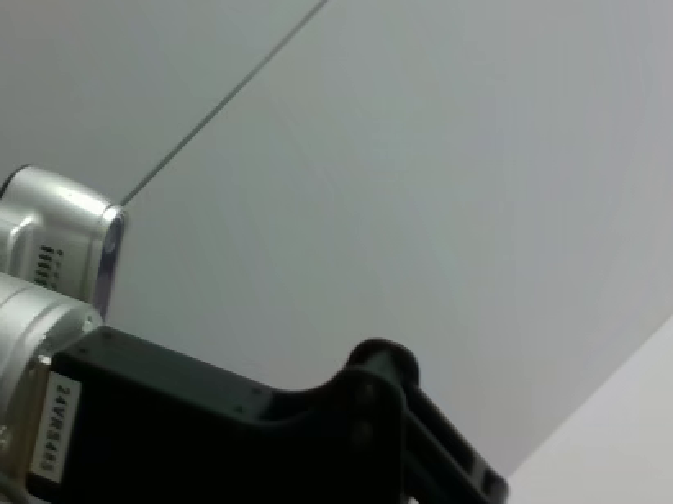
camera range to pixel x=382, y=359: 25 cm
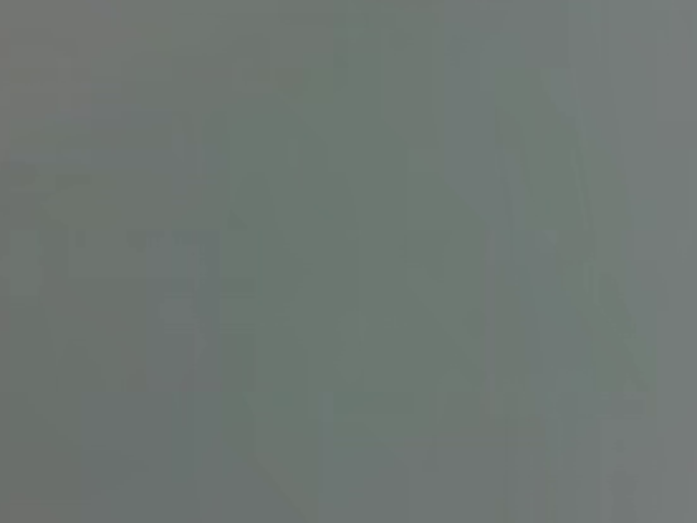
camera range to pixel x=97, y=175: 60 cm
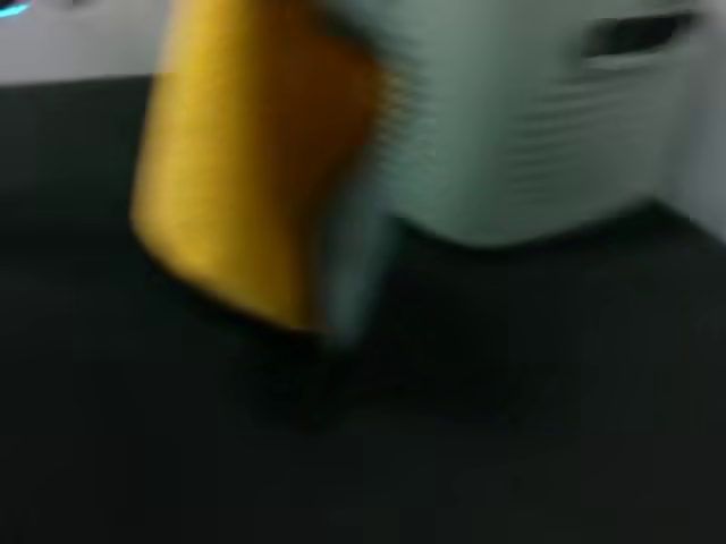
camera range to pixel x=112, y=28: 70 cm
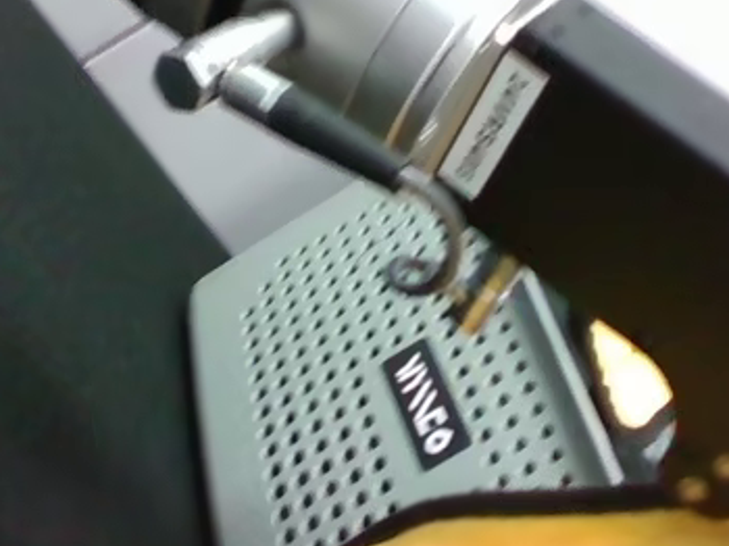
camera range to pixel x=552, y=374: 45 cm
